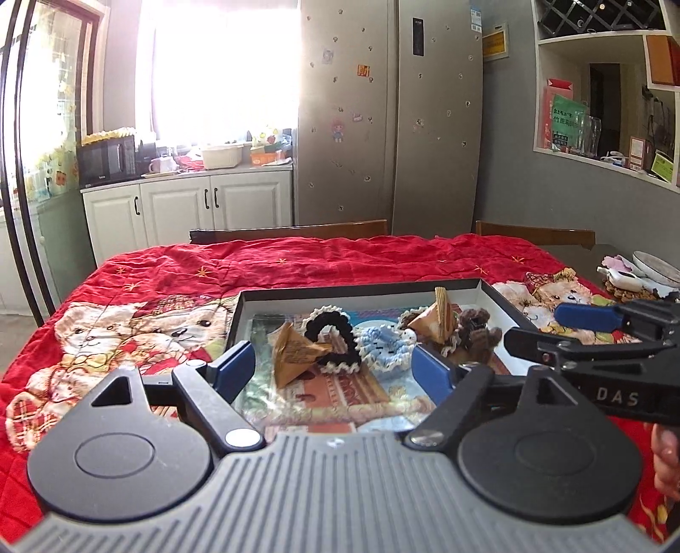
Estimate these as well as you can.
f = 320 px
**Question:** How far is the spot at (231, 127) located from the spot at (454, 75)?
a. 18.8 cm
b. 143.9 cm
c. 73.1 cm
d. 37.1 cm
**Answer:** b.

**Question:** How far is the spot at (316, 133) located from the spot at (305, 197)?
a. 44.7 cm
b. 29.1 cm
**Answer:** b.

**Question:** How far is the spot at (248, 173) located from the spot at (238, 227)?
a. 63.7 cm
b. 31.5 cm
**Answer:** b.

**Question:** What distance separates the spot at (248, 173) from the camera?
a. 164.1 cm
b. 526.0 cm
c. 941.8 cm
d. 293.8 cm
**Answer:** a.

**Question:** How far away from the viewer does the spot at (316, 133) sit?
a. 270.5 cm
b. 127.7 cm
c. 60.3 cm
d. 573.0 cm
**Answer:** b.

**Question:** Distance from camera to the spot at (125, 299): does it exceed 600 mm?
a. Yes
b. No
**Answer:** b.

